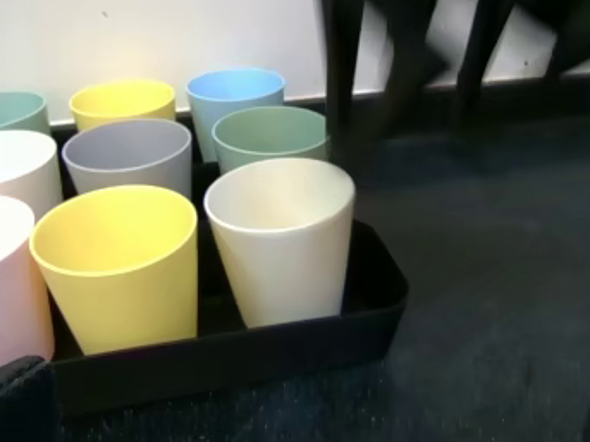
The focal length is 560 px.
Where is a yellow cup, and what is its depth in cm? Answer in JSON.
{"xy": [116, 238], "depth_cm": 28.4}
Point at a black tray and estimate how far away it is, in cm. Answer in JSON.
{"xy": [233, 355], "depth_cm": 26.4}
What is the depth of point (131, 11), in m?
0.423
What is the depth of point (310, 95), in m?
0.493
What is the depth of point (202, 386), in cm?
27.3
